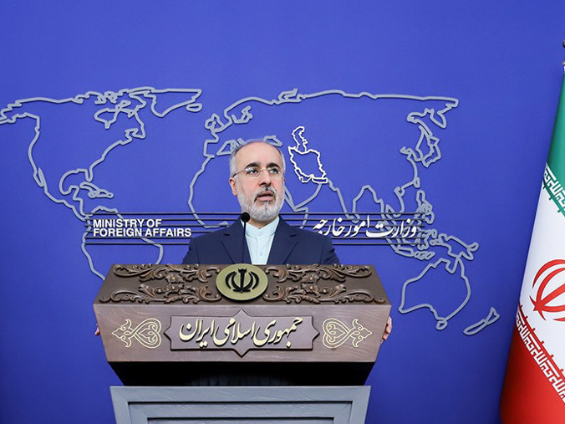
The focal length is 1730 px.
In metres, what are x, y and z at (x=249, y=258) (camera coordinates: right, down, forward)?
(-0.12, 0.16, 6.05)

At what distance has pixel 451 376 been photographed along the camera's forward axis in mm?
7524

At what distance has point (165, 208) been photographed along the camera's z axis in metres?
7.57

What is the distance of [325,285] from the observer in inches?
171

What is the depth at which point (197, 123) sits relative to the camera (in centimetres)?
763

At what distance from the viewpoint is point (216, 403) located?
4.12 m

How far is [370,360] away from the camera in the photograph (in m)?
4.09

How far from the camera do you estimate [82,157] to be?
7596mm

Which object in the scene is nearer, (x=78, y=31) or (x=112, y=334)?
(x=112, y=334)

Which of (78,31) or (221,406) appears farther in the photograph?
(78,31)

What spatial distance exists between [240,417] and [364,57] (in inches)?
149

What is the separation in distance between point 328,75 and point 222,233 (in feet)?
5.35

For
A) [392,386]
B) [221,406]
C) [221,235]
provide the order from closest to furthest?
[221,406]
[221,235]
[392,386]

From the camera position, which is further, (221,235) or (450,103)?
(450,103)

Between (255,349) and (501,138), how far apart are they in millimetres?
3743

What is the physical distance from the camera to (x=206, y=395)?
13.4ft

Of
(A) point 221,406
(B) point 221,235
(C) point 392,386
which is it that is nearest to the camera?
(A) point 221,406

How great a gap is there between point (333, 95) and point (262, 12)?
51 cm

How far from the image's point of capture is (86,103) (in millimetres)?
7648

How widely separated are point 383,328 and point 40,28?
400cm

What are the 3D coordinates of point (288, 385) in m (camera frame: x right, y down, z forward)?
(0.02, 0.43, 4.34)

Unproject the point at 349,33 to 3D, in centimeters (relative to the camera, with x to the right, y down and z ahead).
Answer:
(30, -80, 771)

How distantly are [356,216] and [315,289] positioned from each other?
325cm
